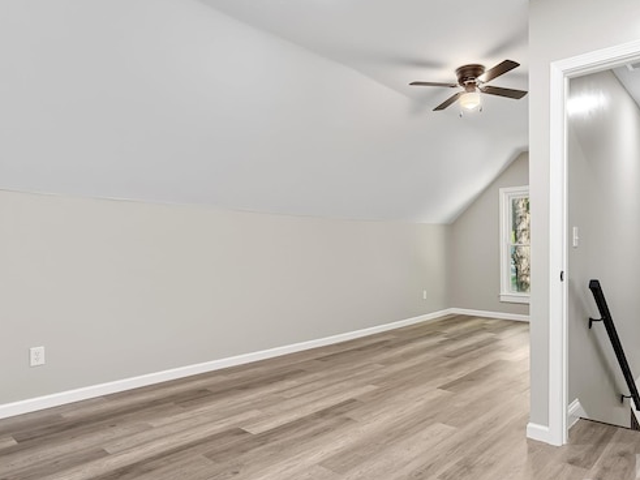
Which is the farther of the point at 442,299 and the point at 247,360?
the point at 442,299

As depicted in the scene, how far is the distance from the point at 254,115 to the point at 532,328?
2.59 m

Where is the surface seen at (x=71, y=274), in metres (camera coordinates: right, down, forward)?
(-1.84, 0.26, 3.28)

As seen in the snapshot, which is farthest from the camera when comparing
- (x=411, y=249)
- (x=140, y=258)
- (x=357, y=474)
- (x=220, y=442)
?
(x=411, y=249)

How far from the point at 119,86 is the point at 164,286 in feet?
5.41

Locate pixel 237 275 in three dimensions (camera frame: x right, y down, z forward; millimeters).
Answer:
(-799, 358, 4219)

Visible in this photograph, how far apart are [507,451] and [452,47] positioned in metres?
2.81

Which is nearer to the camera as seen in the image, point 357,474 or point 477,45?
point 357,474

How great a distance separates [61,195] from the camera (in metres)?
3.27

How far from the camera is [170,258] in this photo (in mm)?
3771

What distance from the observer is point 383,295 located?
5796 millimetres

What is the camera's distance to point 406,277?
6182 mm

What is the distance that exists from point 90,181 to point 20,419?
1.69 metres

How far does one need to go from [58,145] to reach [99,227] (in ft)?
2.27

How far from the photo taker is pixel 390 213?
5781mm

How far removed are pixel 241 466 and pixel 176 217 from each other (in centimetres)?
232

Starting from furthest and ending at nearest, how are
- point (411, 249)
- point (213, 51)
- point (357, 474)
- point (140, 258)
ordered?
point (411, 249) > point (140, 258) > point (213, 51) > point (357, 474)

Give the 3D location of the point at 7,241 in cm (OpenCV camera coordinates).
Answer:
(-212, 2, 305)

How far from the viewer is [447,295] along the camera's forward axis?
698 cm

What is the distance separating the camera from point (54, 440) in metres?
2.59

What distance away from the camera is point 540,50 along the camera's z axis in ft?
7.80

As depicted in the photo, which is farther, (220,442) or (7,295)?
(7,295)

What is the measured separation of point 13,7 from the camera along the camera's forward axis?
2.30 metres
